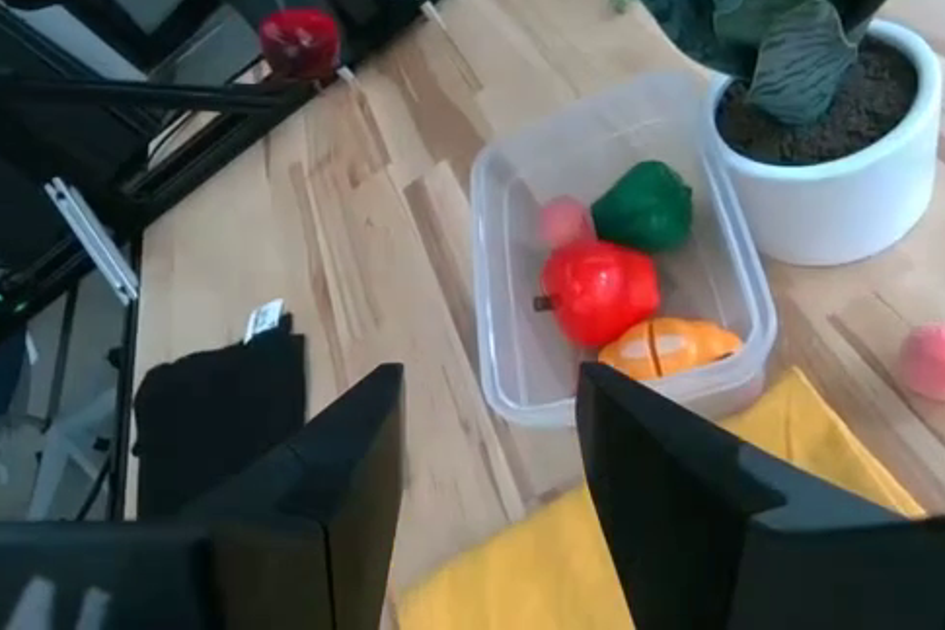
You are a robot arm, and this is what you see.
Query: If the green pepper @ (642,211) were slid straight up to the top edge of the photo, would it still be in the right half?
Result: Yes
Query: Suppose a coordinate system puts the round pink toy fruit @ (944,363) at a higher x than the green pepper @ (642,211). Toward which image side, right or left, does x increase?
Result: Right
